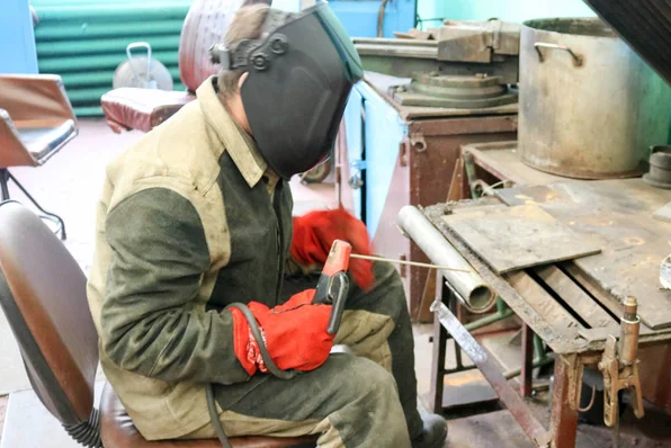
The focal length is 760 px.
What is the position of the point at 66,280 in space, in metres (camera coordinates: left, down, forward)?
(0.56, 0.12, 1.59)

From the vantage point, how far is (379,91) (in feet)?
9.18

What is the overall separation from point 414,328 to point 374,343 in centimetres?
114

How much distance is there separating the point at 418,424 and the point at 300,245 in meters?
0.52

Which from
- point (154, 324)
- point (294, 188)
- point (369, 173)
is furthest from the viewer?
point (294, 188)

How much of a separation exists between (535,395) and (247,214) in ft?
4.10

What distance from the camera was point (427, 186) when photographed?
2580 mm

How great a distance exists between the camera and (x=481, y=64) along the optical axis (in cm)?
260

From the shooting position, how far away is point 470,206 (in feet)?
5.87

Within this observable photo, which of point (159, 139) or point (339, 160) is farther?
point (339, 160)

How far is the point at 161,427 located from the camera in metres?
1.45

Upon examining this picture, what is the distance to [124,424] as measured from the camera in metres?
1.52

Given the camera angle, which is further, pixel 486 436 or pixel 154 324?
pixel 486 436

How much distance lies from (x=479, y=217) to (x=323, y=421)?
0.59 m

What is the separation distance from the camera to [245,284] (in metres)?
1.53

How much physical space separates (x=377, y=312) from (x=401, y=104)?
3.46 ft

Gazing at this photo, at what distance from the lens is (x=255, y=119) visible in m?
1.41

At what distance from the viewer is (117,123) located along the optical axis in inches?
159

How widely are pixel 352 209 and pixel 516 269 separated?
193cm

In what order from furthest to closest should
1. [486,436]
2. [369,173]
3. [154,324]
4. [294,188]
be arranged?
[294,188], [369,173], [486,436], [154,324]

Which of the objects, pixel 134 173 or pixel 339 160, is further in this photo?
pixel 339 160

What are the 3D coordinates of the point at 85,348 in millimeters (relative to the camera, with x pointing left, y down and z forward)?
(504, 250, 1529)

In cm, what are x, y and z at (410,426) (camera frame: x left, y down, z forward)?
(-18, 49, 183)
